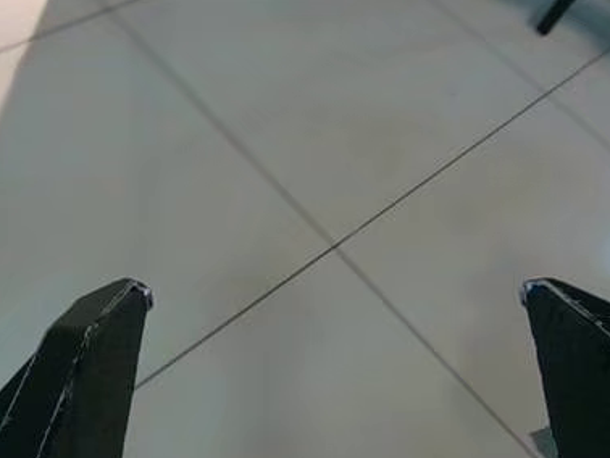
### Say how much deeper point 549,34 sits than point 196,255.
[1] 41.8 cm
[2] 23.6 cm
1

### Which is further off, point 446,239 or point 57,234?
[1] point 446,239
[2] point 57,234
1

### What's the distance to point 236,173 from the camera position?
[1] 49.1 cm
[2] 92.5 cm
2

